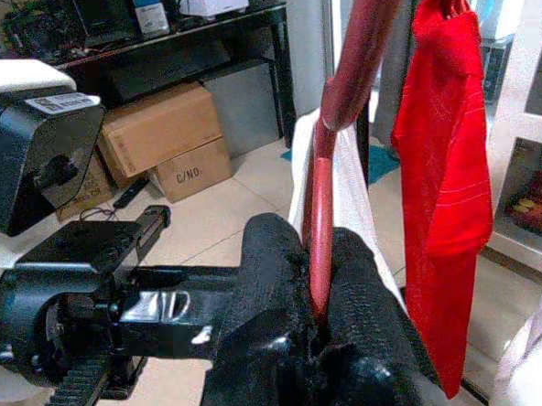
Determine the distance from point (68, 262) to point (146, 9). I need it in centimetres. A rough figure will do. roughly 134 cm
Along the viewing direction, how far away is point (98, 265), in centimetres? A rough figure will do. Depth: 12 cm.
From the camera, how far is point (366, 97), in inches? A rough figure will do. About 3 in.
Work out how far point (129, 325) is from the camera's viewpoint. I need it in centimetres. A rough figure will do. About 13 cm.
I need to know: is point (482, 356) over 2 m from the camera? No
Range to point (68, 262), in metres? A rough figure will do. The camera is 0.12 m from point (68, 262).
